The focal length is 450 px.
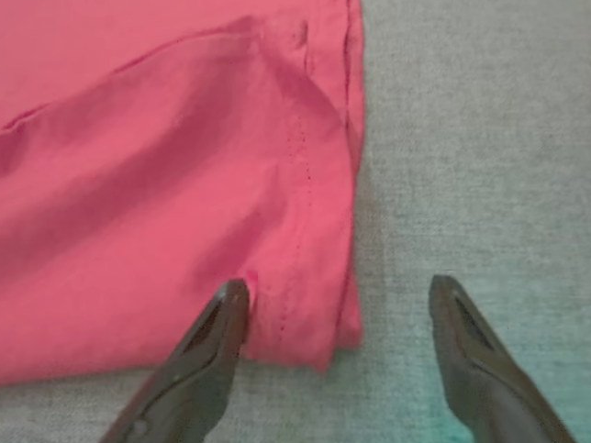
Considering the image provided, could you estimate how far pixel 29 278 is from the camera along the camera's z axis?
0.126 metres

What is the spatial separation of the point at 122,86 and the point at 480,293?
120mm

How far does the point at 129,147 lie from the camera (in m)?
0.134

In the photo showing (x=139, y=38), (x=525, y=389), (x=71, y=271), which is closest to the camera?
(x=525, y=389)

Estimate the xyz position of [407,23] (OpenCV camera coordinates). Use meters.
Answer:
(0.047, -0.083, 0.191)

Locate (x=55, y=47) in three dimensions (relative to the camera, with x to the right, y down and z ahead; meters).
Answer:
(-0.100, -0.073, 0.201)

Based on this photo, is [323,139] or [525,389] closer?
[525,389]

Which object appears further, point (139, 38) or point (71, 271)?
point (139, 38)

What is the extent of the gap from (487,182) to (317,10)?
107mm

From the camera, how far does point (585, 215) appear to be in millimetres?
127

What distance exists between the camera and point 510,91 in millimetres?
160

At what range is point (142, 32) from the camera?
0.200 meters

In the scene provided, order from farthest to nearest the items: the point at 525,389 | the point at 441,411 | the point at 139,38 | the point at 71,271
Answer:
1. the point at 139,38
2. the point at 71,271
3. the point at 441,411
4. the point at 525,389

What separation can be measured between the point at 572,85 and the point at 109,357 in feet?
0.573

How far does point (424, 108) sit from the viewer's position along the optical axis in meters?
0.158

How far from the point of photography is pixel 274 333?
10.4 centimetres

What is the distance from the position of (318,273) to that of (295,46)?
0.101 meters

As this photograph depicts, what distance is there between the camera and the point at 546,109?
0.503 ft

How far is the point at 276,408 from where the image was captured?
0.349 ft

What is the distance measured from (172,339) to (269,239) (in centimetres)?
3.4

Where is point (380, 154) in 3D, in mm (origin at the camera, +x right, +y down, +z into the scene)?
(28, -22, 147)

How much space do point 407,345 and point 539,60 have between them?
0.418 feet
